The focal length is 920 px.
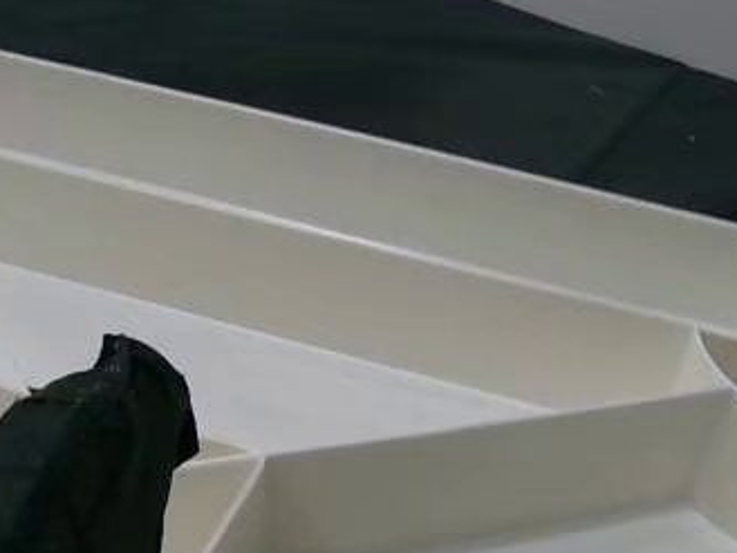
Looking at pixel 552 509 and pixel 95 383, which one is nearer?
pixel 95 383

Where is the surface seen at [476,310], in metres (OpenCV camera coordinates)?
(0.028, 0.009, 0.234)

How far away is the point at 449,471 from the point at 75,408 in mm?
117

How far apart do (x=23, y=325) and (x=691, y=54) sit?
41.0 centimetres

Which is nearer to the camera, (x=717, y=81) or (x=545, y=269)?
(x=545, y=269)

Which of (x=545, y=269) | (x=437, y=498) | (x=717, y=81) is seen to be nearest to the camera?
(x=437, y=498)

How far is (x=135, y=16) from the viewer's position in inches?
19.56

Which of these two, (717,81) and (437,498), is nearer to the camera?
(437,498)

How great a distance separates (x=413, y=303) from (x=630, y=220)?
6.1 cm

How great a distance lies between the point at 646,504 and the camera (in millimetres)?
207

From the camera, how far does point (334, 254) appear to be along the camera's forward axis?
238 mm

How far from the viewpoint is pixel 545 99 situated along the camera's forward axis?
460mm

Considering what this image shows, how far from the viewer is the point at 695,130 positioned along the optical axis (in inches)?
17.55

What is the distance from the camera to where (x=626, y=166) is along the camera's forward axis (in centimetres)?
39.8

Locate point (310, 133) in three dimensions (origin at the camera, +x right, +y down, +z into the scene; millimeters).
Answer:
(-16, -39, 247)

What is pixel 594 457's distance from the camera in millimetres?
197

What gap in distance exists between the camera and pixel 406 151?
241mm

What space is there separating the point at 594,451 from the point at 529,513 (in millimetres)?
20

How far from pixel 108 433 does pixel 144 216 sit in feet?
0.57

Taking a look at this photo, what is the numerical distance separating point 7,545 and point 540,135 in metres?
0.38

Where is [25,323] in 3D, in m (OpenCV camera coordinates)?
(-0.091, 0.013, 0.247)

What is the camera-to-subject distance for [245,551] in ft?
0.56

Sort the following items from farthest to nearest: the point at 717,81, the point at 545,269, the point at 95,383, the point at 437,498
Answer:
the point at 717,81, the point at 545,269, the point at 437,498, the point at 95,383
